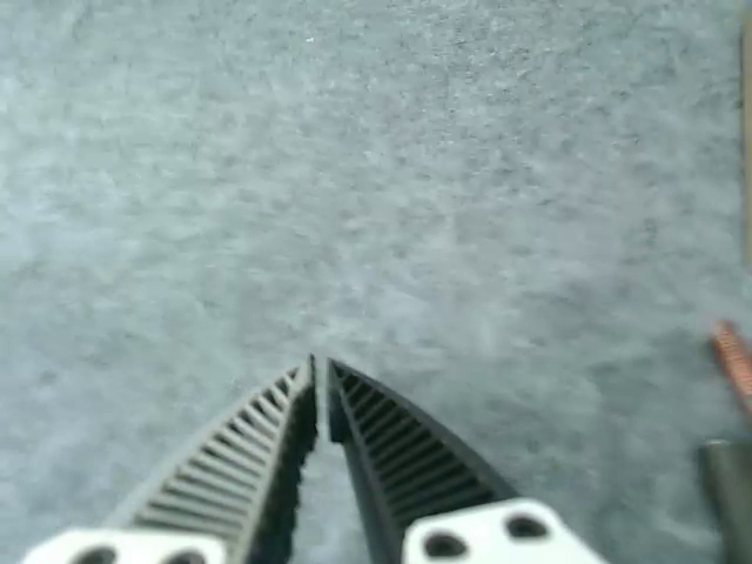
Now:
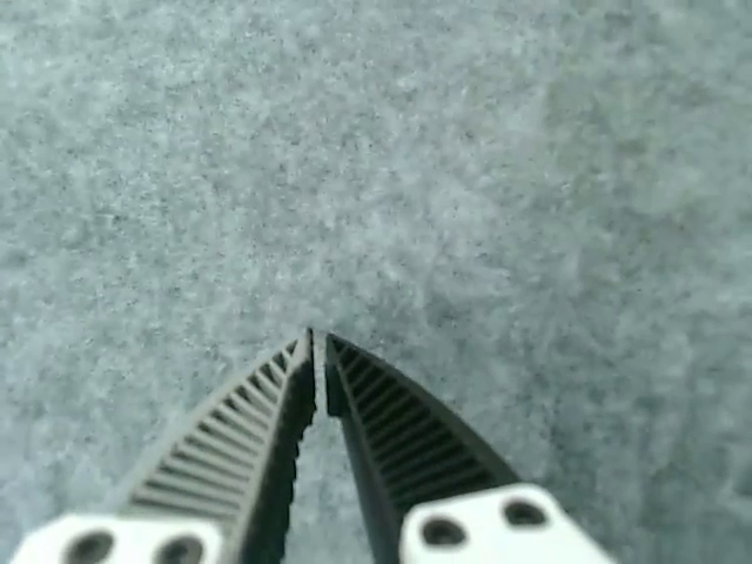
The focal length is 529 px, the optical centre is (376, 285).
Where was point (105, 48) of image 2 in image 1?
[136, 193]
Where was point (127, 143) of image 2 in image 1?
[147, 258]
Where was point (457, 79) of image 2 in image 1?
[401, 195]
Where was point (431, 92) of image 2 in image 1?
[382, 205]
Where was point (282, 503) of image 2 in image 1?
on the gripper
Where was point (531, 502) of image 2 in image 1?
on the gripper
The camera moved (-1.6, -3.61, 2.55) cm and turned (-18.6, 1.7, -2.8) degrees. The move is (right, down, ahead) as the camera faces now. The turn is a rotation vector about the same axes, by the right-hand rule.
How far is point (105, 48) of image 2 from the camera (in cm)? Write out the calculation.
Match in image 1: (136, 193)
Lens distortion: small
Without the rotation = (136, 193) rotated by (18.6, -1.7, 2.8) degrees = (95, -19)
Parallax in y = -19 - 48 = -67 px
Pixels from centre = -19 - 285 = -304 px
Depth = (focal length × move down - pixels from centre × move ahead) / parallax = (529 × (-3.61) - (-304) × 2.55) / (-67) = (-1909.69 - (-775.2)) / (-67) = -1134.49 / (-67) = 16.9 cm
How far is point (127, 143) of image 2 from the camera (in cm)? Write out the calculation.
Match in image 1: (147, 258)
Lens distortion: small
Without the rotation = (147, 258) rotated by (18.6, -1.7, 2.8) degrees = (115, 62)
Parallax in y = 62 - 143 = -81 px
Pixels from centre = 62 - 285 = -223 px
Depth = (focal length × move down - pixels from centre × move ahead) / parallax = (529 × (-3.61) - (-223) × 2.55) / (-81) = (-1909.69 - (-568.65)) / (-81) = -1341.04 / (-81) = 16.6 cm
